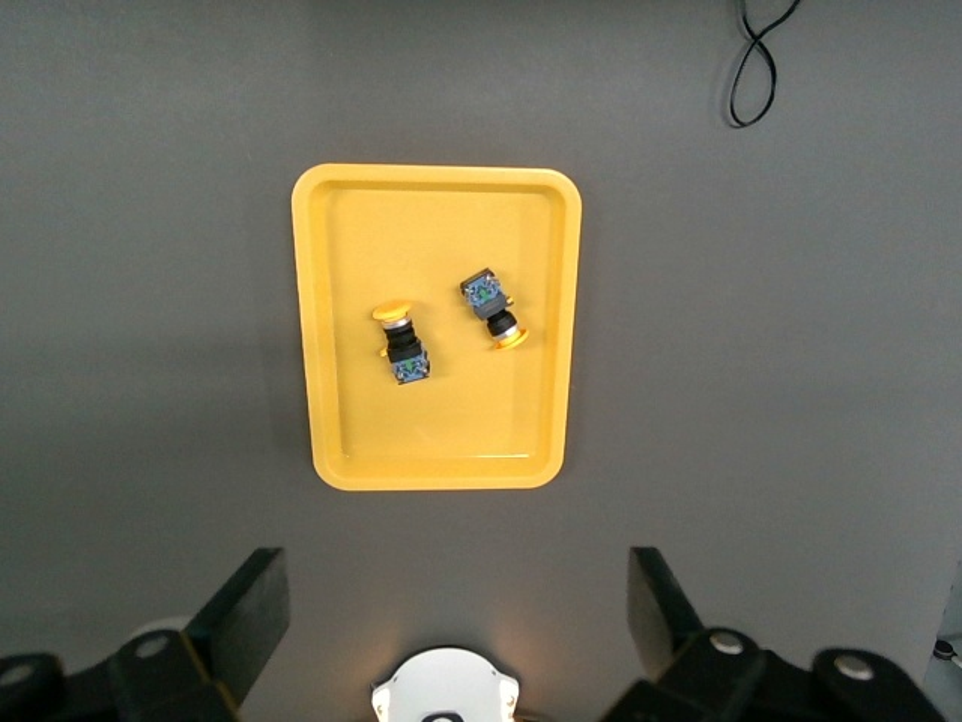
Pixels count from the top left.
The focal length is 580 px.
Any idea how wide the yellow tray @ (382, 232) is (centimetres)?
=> Around 26.4 centimetres, I'd say.
